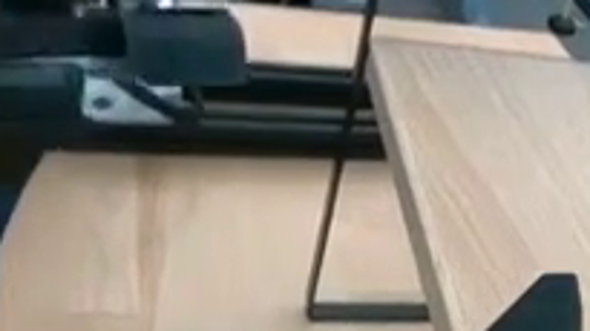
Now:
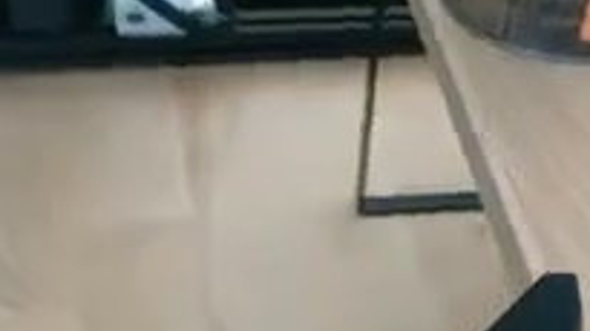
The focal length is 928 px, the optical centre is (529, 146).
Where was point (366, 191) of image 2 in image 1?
[317, 295]
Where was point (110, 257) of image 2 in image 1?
out of view
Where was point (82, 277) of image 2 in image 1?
out of view
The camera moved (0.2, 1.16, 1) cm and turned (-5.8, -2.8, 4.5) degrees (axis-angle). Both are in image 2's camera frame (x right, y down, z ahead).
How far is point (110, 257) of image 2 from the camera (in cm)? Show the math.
Match in image 1: out of view, so can't triangulate
Estimated depth ~ 38.4 cm
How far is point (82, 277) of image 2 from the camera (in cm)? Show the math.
Match in image 1: out of view, so can't triangulate
Estimated depth ~ 37.2 cm
